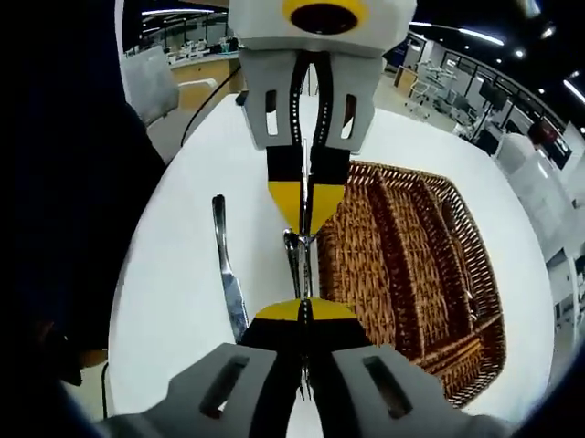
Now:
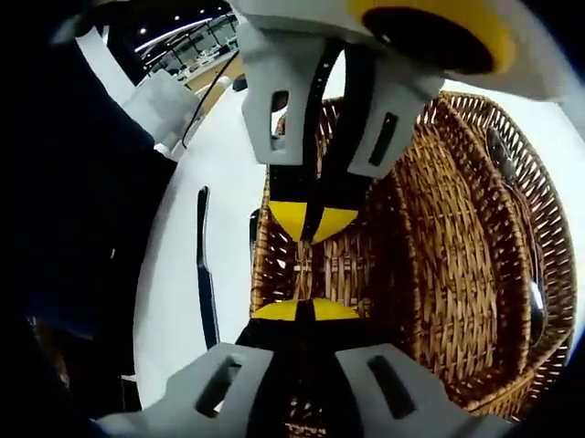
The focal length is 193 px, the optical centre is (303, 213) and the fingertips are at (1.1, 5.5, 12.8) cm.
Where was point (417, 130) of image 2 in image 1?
[397, 193]
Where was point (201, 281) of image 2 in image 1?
[227, 285]
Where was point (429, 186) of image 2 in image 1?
[404, 232]
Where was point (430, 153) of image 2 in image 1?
[405, 211]
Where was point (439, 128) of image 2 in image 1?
[412, 193]
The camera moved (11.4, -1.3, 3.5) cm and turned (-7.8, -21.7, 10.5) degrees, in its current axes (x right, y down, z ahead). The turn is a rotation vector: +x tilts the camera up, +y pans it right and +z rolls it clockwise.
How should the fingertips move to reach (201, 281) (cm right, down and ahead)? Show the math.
Match in image 1: (227, 285)
Lens distortion: too large to triangulate
Estimated depth: about 17.2 cm
Right of the camera: about -10.7 cm
Down from the camera: about 7.2 cm
From the fingertips = (right, down, depth) - fingertips = (-10.7, 7.2, 17.2) - (1.1, 5.5, 12.8) = (-11.8, 1.7, 4.4) cm
Between the fingers? no
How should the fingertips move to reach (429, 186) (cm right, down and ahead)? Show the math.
Match in image 1: (404, 232)
Lens distortion: noticeable, but triangulation still works here
Corrected for the turn = (404, 232) rotated by (7.8, 21.7, -10.5) degrees = (528, 174)
Parallax in x = 528 - 429 = 99 px
Pixels from centre = 528 - 303 = 225 px
Depth = (focal length * move right - pixels from centre * move ahead) / parallax = (193 * 11.4 - 225 * 3.5) / 99 = (2200.2 - 787.5) / 99 = 1412.7 / 99 = 14.3 cm
Right of the camera: about 11.0 cm
Down from the camera: about -2.3 cm
From the fingertips = (right, down, depth) - fingertips = (11.0, -2.3, 14.3) - (1.1, 5.5, 12.8) = (9.9, -7.8, 1.5) cm
Between the fingers? no
